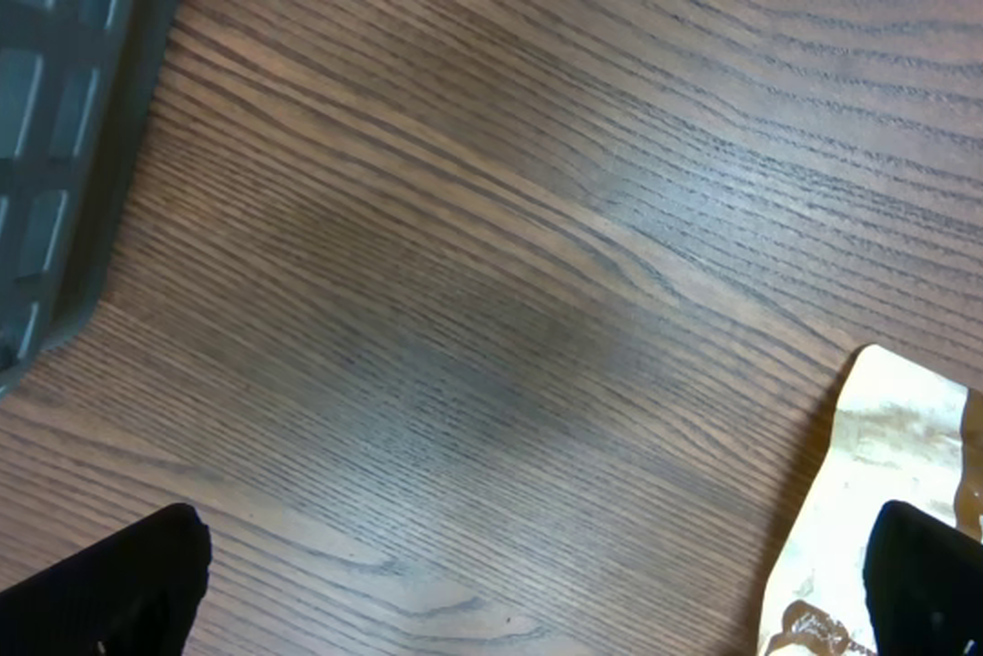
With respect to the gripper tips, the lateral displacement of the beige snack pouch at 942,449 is 162 mm to the right.
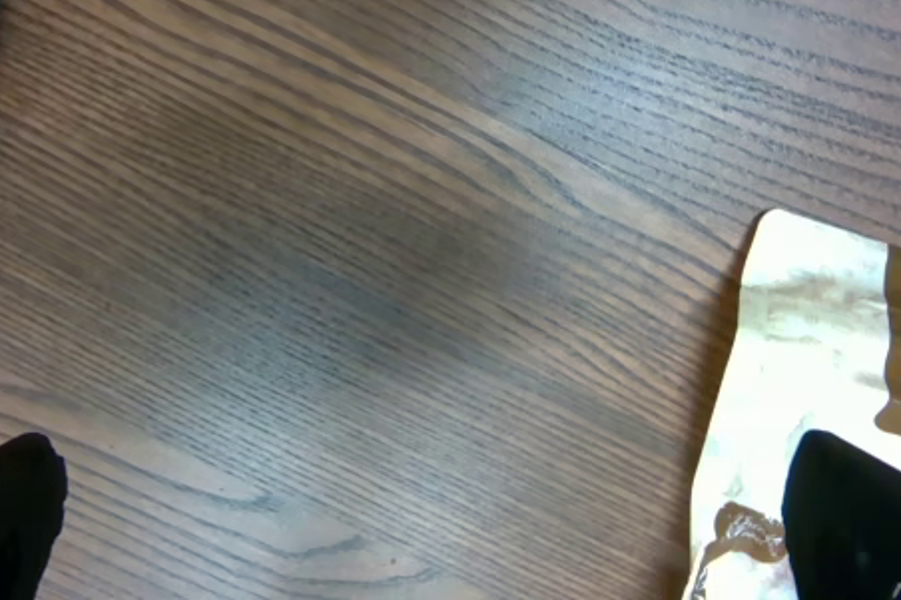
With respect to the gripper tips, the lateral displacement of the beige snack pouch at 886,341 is 166 mm to the right.
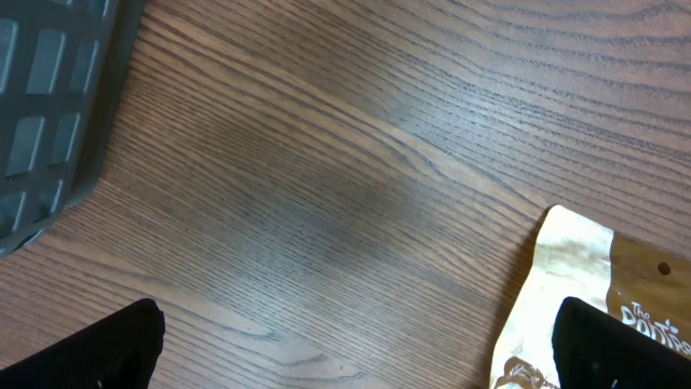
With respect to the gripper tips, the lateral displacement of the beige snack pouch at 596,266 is 161 mm to the right.
